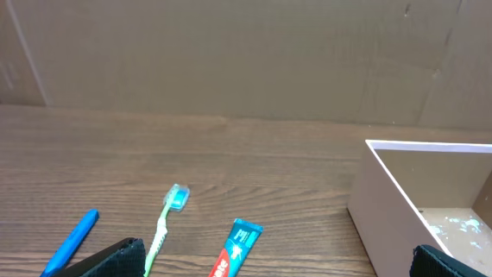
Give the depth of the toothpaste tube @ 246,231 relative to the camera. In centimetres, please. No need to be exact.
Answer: ~31 centimetres
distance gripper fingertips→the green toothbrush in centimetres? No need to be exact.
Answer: ~29 centimetres
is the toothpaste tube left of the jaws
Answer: yes
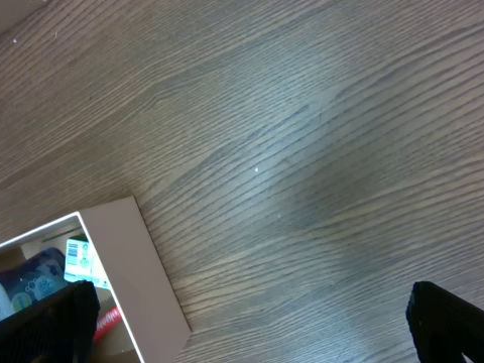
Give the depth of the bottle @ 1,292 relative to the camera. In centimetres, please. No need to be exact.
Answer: ~33 centimetres
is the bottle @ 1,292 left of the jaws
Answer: yes
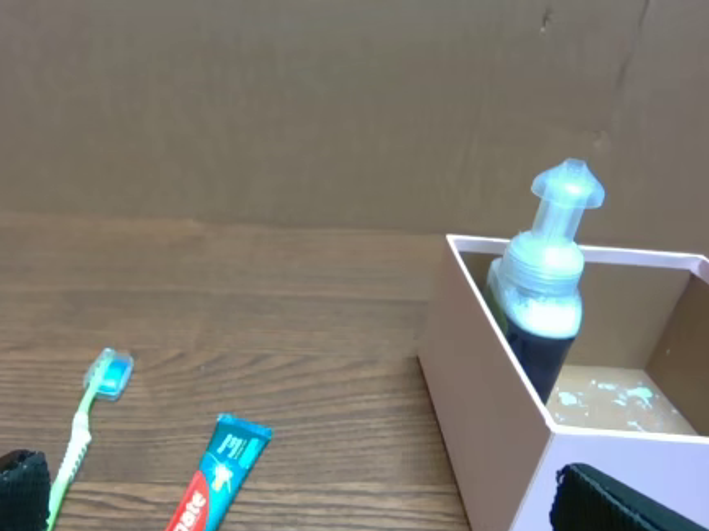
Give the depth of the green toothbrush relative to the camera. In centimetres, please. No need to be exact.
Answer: ~36 centimetres
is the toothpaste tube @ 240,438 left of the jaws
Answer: yes
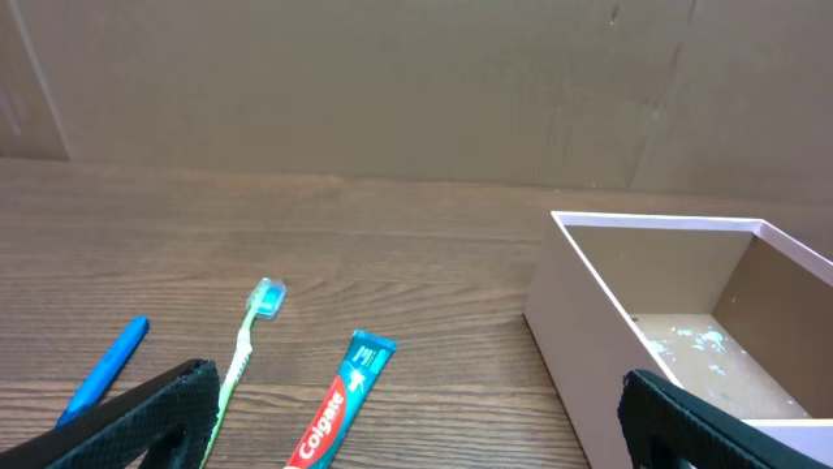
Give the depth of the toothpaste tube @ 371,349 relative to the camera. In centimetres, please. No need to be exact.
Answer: ~31 centimetres
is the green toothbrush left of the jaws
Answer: yes
